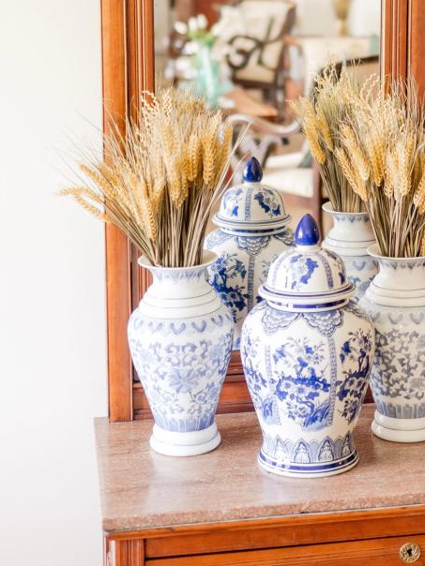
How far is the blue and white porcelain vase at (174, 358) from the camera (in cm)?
234.4
